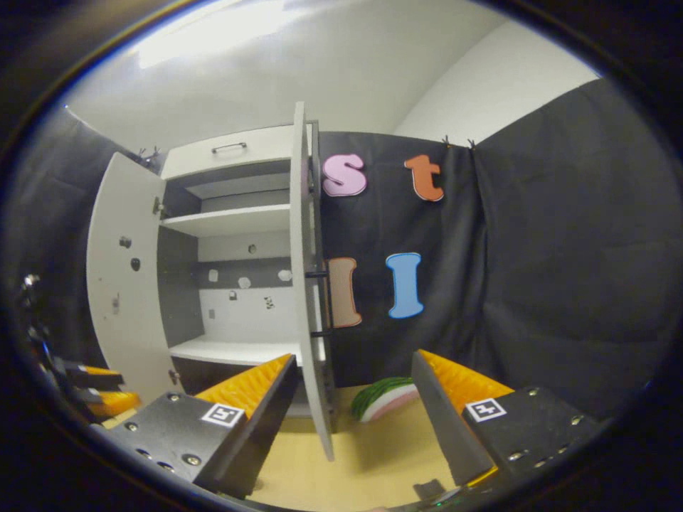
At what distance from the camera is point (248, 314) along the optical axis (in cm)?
80.7

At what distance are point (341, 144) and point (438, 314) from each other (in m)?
0.997

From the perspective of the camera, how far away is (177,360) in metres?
0.517

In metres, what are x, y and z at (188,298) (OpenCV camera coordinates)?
(-0.572, 0.173, 0.698)

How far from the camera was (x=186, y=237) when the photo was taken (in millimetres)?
715

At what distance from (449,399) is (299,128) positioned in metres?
0.423

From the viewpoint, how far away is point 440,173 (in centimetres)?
99.3

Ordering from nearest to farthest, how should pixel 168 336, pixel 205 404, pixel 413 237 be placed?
pixel 205 404 → pixel 168 336 → pixel 413 237

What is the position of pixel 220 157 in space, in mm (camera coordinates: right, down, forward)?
(-371, -340, 564)

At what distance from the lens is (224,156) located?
1.854 ft

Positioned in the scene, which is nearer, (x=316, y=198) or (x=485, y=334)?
(x=316, y=198)

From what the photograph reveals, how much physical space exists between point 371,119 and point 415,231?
179.4 cm

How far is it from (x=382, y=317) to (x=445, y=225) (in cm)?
55.1

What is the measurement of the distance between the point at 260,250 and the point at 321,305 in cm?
44.4

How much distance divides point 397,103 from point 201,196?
6.449 ft

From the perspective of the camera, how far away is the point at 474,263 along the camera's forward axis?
94.5cm

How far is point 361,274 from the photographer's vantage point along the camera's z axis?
0.907 metres

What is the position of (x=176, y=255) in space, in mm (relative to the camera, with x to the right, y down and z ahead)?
(-571, -6, 637)

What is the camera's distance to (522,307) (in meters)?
0.712

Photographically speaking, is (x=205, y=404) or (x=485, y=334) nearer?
(x=205, y=404)

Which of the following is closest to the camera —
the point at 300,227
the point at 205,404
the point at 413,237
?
the point at 205,404

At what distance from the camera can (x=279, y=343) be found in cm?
74.6
